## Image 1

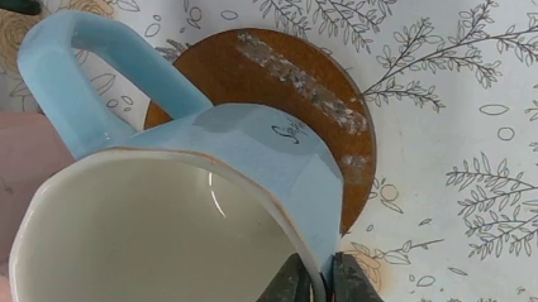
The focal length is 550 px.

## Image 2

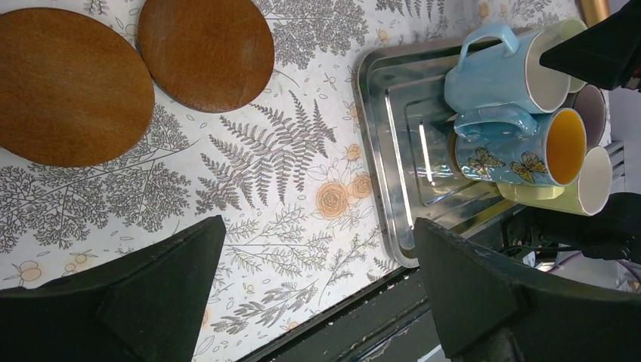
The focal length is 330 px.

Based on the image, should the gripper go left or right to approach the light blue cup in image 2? right
